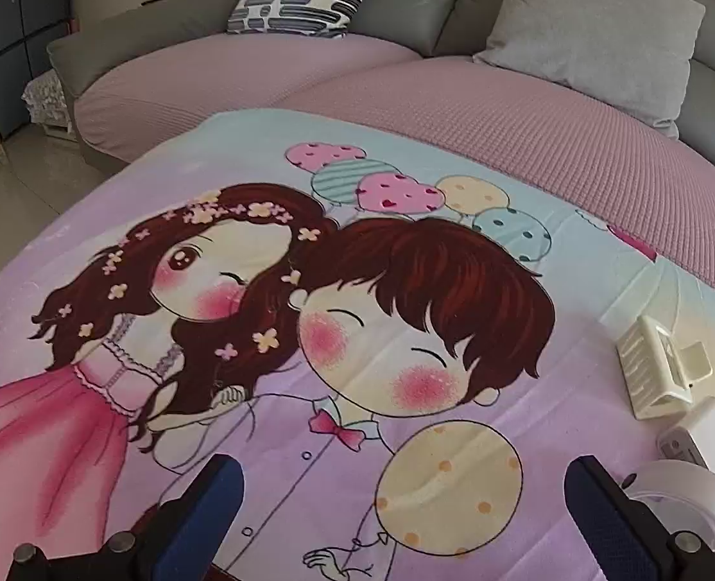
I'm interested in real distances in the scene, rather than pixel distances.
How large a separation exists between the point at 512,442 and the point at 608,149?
430mm

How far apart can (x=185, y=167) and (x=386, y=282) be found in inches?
8.75

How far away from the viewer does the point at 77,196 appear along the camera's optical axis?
3.973ft

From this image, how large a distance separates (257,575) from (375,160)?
0.303 m

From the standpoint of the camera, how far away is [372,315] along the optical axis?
20.6 centimetres

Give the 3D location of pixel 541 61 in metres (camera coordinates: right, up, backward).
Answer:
(0.312, 0.432, -0.573)

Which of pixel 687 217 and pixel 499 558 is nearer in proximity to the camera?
pixel 499 558

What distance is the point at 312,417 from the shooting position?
0.173m

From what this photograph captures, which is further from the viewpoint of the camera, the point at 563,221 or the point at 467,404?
the point at 563,221

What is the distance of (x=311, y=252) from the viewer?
236mm

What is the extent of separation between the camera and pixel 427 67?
593 mm

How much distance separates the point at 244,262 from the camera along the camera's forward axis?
23.0cm

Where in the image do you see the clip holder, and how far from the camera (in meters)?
[656, 366], 0.157 meters

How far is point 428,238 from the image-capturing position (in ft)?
0.818

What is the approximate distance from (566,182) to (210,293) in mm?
337

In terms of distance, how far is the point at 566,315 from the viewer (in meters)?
0.211

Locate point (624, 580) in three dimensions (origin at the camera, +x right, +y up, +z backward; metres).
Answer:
(0.060, -0.064, -0.055)
